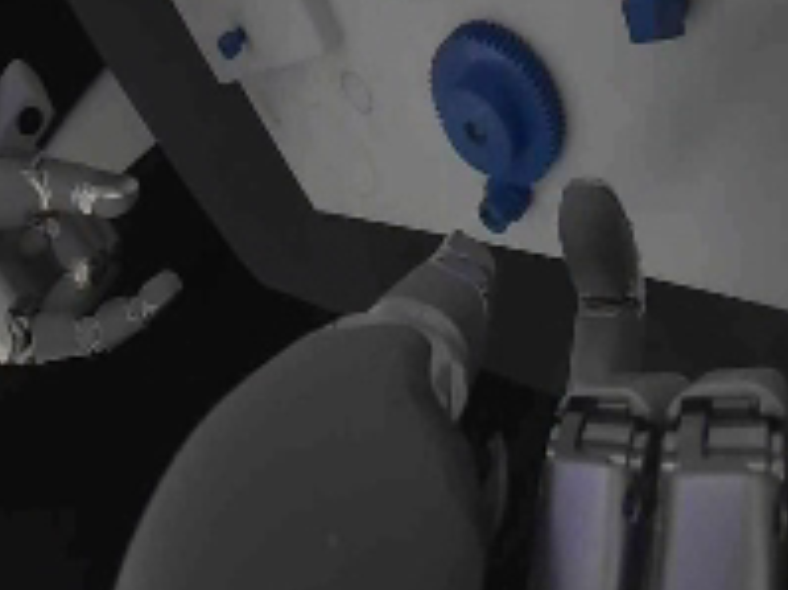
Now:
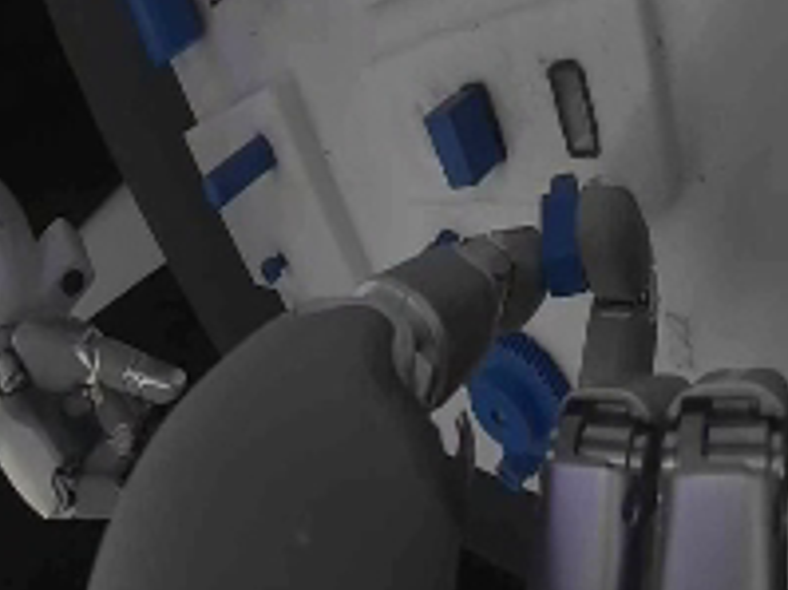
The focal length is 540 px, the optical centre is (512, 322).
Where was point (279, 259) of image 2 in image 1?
[237, 32]
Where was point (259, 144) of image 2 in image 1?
out of view
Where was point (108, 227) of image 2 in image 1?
[89, 122]
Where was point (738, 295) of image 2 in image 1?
out of view
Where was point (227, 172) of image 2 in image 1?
out of view
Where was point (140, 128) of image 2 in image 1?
out of view
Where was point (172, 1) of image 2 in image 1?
out of view
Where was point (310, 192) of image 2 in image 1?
out of view
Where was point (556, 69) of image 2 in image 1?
out of view
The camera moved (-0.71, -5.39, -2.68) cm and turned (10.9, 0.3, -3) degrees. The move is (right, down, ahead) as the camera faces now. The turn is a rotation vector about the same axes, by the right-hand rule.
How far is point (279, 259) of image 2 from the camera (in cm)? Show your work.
In image 1: (237, 32)
Lens distortion: too large to triangulate
Depth ≈ 29.9 cm
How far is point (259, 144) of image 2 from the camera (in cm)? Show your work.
In image 1: out of view, so can't triangulate
Depth ≈ 23.8 cm
